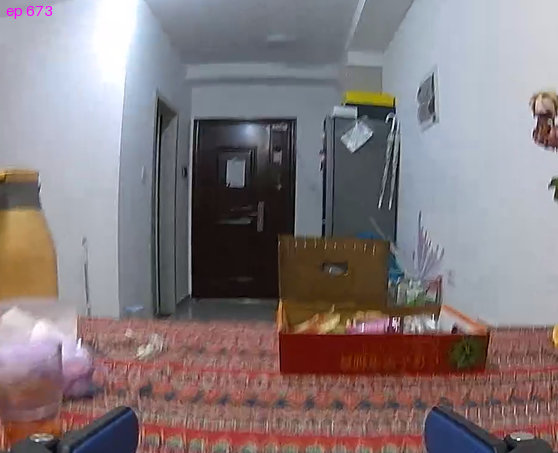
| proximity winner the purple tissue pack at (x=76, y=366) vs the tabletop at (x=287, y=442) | The tabletop. |
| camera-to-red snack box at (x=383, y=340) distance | 59.8 cm. |
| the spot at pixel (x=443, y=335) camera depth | 59.8 cm. |
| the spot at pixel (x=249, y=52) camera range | 430.3 cm. |
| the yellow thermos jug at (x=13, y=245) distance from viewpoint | 56.0 cm. |
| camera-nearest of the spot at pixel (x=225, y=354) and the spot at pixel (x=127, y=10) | The spot at pixel (x=225, y=354). |
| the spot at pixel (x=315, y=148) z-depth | 488.9 cm. |
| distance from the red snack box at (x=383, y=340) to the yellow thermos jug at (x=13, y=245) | 54.0 cm. |
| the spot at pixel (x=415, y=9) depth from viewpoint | 265.4 cm. |
